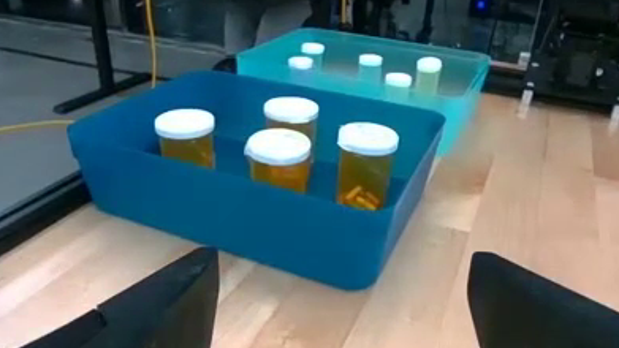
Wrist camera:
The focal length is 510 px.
Input: With respect to the gripper, is the bins near x=265, y=220 located on the left or on the right?
Output: left
Input: Find the depth of the bins near x=265, y=220. No need to be exact.
Output: Roughly 331 mm from the viewpoint.
